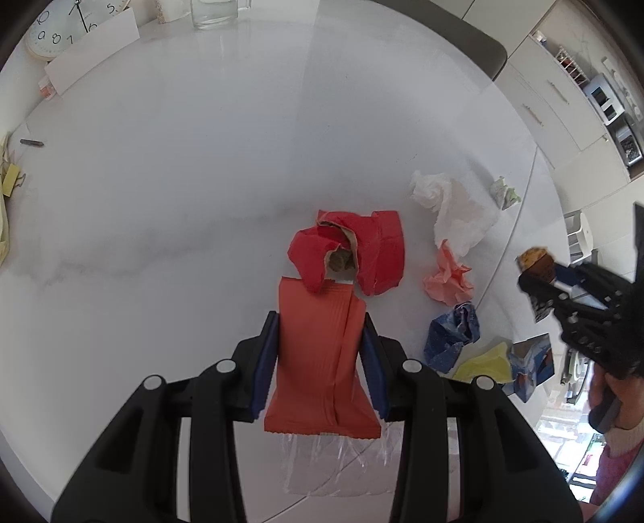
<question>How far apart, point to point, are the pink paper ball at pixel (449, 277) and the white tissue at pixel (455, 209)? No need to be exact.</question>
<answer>63 millimetres.</answer>
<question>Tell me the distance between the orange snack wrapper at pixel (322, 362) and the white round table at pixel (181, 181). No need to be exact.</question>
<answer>164 millimetres.</answer>
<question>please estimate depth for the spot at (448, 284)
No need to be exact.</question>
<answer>174 millimetres.</answer>
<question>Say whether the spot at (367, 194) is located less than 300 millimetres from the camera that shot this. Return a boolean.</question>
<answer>True</answer>
